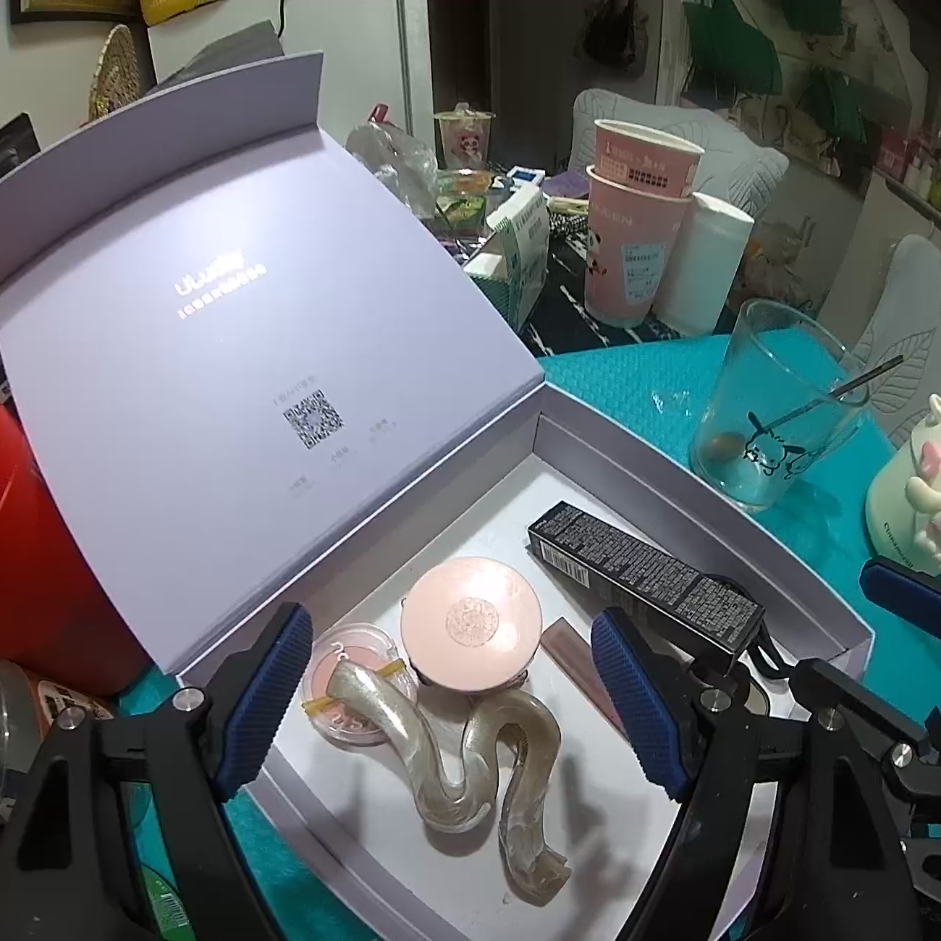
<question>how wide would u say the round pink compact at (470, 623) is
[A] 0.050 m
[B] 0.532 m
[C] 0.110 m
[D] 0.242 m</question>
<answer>[A]</answer>
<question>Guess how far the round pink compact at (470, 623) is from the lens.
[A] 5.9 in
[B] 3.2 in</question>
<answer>[A]</answer>
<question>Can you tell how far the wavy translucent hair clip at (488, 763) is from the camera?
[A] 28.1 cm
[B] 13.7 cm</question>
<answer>[B]</answer>
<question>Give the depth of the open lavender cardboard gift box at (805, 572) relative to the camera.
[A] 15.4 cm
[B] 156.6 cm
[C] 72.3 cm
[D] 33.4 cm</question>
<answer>[A]</answer>
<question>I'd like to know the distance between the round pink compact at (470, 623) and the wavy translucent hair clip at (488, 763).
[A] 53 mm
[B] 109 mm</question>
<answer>[A]</answer>
